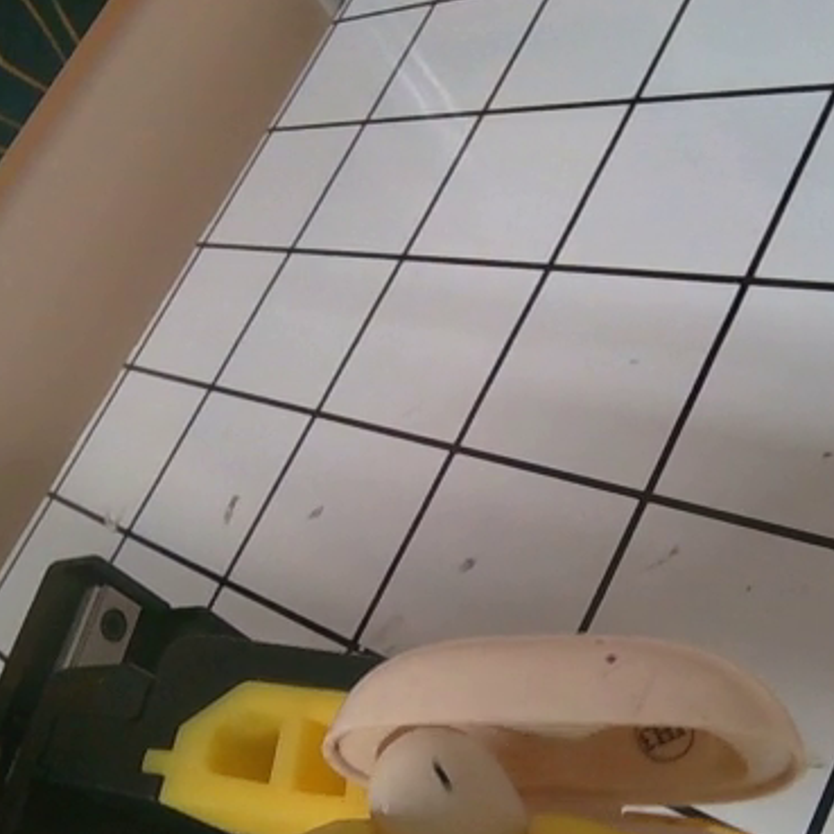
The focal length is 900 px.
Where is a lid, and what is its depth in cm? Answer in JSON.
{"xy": [595, 722], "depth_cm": 9.2}
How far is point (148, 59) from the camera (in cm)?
64.2
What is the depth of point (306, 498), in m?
0.449
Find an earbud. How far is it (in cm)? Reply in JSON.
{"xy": [448, 817], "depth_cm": 8.8}
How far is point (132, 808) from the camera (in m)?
0.127
